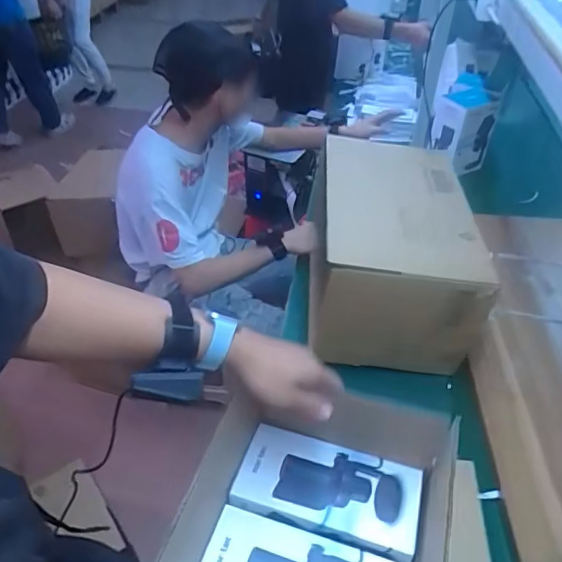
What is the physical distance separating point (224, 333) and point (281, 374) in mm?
80

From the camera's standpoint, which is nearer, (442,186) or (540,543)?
(540,543)

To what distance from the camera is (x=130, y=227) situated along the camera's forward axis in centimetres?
125.8

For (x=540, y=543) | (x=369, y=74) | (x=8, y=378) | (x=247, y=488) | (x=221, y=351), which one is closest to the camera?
(x=221, y=351)

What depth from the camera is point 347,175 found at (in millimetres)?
1174

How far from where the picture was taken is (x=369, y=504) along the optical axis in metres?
0.606

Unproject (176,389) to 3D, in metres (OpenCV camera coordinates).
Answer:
(-0.102, 0.106, 0.479)

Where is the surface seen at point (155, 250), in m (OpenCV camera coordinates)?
(-0.305, -0.075, 1.195)

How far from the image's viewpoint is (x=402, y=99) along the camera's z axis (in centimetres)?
172.7

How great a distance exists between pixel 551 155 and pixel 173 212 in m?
1.189

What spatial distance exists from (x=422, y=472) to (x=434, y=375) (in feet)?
1.065

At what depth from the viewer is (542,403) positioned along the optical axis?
0.975m

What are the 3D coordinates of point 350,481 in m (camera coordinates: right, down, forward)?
(0.089, 0.258, 0.631)

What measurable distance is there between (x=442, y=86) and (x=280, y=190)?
76.5cm

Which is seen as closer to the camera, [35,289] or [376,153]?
[35,289]

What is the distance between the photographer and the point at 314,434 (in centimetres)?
67.8

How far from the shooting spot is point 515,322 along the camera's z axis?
1.038 metres

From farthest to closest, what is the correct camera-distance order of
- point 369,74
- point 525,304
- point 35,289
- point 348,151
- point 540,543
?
point 369,74, point 348,151, point 525,304, point 540,543, point 35,289

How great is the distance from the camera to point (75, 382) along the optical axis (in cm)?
166.8

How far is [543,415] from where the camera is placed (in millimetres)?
963

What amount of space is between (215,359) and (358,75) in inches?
71.51

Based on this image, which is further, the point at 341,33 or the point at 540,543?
the point at 341,33

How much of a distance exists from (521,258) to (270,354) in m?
0.902
